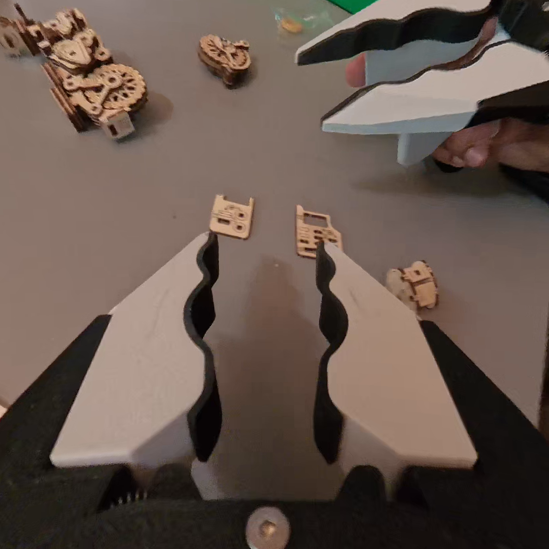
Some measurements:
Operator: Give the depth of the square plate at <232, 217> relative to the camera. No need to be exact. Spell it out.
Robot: Twenty-two centimetres.
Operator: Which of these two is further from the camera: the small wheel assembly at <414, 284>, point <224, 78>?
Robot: Point <224, 78>.
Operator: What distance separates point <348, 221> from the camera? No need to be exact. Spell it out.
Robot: Twenty-four centimetres.
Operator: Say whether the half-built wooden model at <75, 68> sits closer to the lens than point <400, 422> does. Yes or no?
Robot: No.
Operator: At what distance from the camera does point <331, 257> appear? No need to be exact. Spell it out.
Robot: Twelve centimetres.
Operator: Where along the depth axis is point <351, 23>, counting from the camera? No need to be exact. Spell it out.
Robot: Seventeen centimetres.
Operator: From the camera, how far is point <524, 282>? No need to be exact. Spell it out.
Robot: Twenty-five centimetres.
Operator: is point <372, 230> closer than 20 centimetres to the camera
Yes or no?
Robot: No.
